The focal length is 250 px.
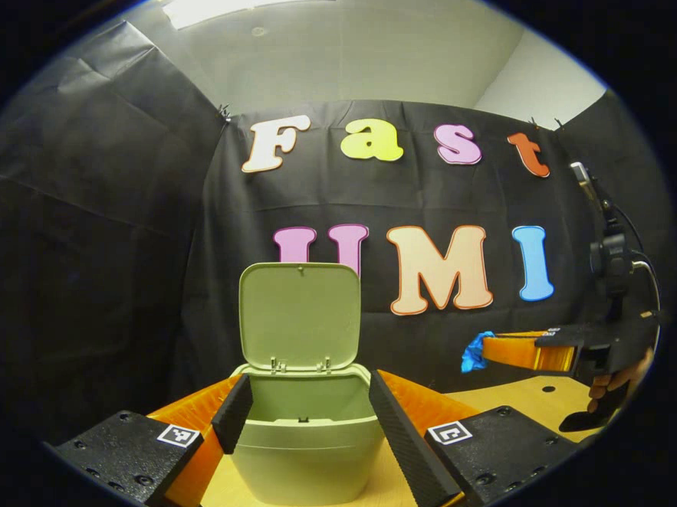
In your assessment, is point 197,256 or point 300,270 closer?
point 300,270

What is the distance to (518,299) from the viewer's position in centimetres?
66.5

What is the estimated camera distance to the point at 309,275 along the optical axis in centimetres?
37.1

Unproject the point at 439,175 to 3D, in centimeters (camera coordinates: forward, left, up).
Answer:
(78.4, -36.5, 31.5)

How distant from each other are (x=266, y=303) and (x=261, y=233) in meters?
0.523

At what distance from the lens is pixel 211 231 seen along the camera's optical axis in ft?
2.770

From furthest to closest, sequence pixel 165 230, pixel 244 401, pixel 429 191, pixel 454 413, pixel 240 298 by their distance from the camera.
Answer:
pixel 429 191, pixel 165 230, pixel 240 298, pixel 244 401, pixel 454 413

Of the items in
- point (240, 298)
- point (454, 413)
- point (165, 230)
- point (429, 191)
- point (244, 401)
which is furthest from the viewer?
point (429, 191)

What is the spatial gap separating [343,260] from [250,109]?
0.940m

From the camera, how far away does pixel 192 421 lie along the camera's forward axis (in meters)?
0.067

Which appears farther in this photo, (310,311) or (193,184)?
(193,184)

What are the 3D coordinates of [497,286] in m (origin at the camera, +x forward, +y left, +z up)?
(0.684, -0.530, -0.112)

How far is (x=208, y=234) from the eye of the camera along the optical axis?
2.758 feet

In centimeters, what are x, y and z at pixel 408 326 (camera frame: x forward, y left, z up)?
(70.8, -22.1, -25.3)

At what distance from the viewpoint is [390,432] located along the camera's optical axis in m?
0.086

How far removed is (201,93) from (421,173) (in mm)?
943

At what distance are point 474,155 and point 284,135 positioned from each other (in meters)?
0.759

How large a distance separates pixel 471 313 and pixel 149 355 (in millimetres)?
1034

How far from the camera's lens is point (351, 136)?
846 millimetres

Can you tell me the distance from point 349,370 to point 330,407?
9.2 centimetres

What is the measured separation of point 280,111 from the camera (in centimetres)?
90.6

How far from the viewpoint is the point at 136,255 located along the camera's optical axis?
0.502 metres

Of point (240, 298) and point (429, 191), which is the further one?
point (429, 191)
